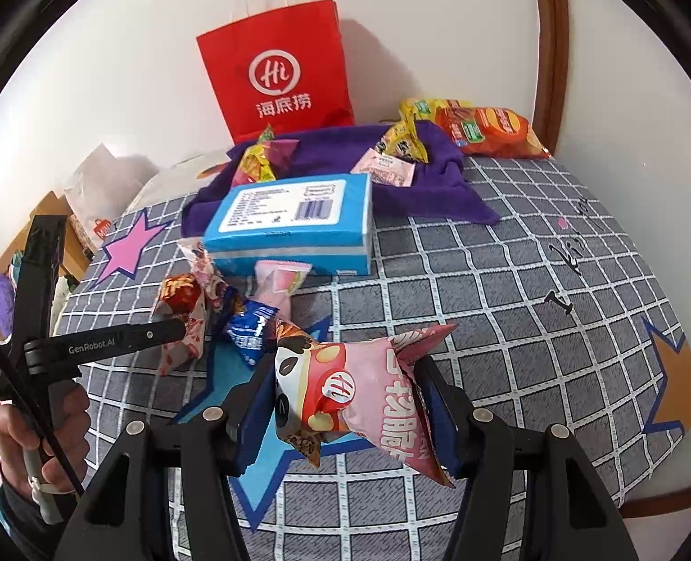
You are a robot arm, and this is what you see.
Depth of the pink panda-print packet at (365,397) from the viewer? 3.3 in.
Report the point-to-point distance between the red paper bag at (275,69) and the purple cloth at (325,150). 6.7 in.
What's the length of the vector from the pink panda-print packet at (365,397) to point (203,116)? 26.0 in.
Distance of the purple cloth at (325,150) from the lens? 16.7 in.
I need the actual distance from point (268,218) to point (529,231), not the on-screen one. 10.8 in.
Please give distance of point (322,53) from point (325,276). 14.2 in.
